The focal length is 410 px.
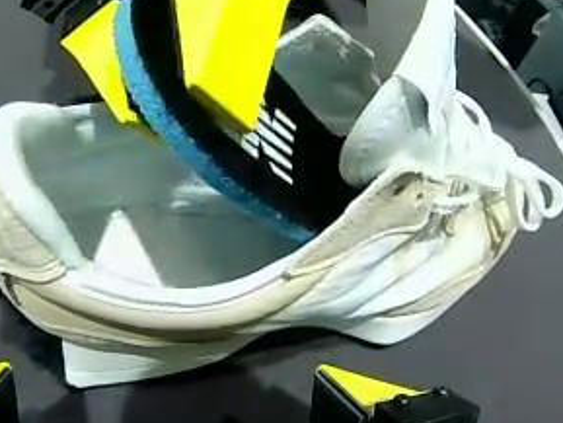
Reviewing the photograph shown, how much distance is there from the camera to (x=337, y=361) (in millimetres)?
197

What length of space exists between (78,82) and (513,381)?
34.8 cm

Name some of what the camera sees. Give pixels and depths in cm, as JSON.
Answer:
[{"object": "blue insole", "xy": [201, 149], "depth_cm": 7.5}]

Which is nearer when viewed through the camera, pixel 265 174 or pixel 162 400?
pixel 265 174

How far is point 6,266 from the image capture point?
0.292 ft

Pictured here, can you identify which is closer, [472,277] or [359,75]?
[359,75]

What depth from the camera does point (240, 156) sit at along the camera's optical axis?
0.086 metres

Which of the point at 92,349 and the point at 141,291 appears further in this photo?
the point at 92,349

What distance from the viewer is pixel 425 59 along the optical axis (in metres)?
0.092

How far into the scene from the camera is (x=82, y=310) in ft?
0.332

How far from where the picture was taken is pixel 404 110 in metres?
0.095

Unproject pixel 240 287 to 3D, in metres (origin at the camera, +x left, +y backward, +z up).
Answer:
(0.011, -0.110, -0.020)

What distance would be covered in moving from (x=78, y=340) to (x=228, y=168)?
8.7 cm

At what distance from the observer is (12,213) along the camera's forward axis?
0.261 feet

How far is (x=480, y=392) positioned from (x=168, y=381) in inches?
7.03

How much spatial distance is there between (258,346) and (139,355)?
61mm

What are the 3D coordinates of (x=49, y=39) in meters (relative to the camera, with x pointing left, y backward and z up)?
(0.172, -0.263, 0.137)

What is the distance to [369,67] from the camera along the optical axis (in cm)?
14.3
